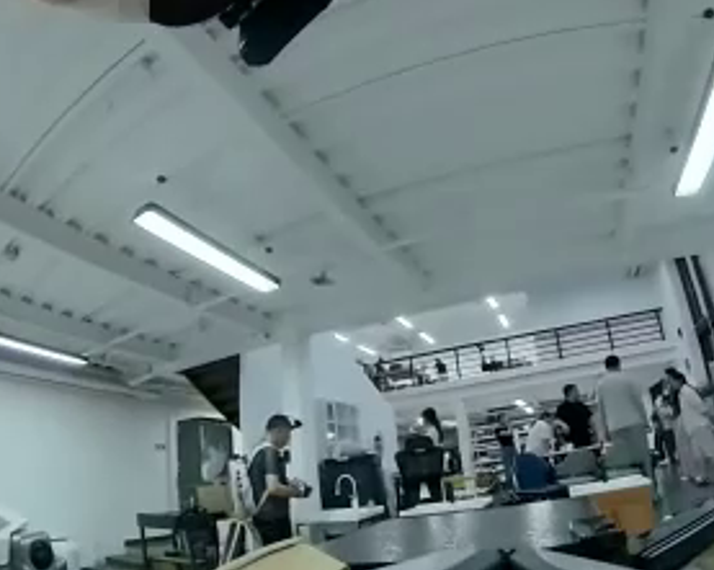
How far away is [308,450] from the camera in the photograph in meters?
3.815

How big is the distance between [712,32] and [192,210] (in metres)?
3.255

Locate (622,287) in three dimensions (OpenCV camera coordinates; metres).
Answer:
(3.298, -0.075, 4.195)

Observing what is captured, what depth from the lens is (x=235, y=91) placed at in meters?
1.845

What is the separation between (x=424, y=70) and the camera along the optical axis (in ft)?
6.111

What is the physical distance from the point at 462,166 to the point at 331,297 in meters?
2.216

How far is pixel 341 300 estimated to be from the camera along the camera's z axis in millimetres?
4213

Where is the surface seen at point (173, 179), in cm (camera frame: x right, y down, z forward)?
(-116.8, -66.8, 259.6)

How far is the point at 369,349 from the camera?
4810mm

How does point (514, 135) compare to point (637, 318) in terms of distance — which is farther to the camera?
point (637, 318)

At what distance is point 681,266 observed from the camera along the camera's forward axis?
3817 millimetres

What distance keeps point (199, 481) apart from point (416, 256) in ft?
12.546

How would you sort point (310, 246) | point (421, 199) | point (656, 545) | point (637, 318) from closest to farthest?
point (656, 545), point (421, 199), point (310, 246), point (637, 318)

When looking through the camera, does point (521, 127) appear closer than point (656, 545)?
No

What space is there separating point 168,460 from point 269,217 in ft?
12.808

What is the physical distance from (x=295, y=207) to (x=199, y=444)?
11.670ft

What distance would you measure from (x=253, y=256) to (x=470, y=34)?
2397mm

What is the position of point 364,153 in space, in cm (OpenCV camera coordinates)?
(2.2, -78.1, 241.1)

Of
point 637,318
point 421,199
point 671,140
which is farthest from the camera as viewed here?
point 637,318

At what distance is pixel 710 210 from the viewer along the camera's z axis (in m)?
2.443

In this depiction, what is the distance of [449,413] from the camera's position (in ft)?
14.868

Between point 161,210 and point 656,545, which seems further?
point 161,210

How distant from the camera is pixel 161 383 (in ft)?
17.977
